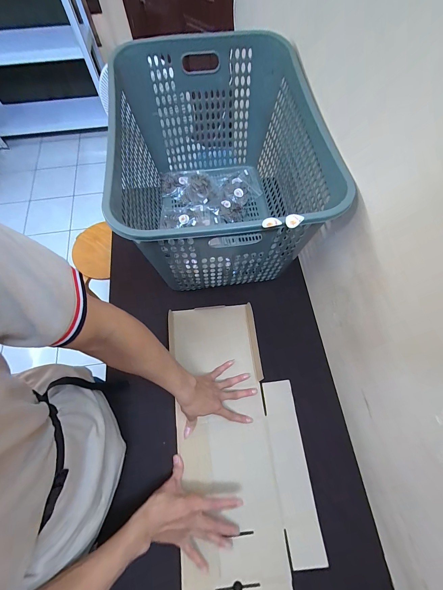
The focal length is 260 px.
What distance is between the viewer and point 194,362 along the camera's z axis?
26.06 inches

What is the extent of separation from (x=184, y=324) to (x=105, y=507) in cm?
39.0

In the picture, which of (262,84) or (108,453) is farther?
(262,84)

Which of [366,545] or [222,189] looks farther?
[222,189]

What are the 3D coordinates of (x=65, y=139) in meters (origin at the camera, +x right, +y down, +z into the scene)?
(-1.274, -1.277, 2.161)

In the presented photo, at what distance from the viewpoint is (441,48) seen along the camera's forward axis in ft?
3.933

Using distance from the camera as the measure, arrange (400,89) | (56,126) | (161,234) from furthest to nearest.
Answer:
(56,126)
(400,89)
(161,234)

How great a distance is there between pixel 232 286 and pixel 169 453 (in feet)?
1.411

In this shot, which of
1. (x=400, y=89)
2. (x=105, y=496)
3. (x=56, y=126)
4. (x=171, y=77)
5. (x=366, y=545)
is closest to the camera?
(x=105, y=496)

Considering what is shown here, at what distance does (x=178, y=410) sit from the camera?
603 millimetres

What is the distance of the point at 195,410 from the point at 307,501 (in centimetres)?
29.8

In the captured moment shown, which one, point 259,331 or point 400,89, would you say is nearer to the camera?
point 259,331

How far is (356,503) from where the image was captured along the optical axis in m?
0.596

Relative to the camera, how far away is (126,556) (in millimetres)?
413

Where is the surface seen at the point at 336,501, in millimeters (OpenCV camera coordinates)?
(266, 480, 612)

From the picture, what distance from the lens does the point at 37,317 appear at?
0.237 meters

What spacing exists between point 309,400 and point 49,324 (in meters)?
0.669

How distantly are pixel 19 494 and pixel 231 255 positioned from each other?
0.433 m

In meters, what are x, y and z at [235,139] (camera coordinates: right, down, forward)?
(0.044, -0.503, 0.855)

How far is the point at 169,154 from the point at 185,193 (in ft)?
0.462

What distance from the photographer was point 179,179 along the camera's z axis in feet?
2.850

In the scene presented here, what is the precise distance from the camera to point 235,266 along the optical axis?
1.903 feet

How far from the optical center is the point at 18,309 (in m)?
0.221
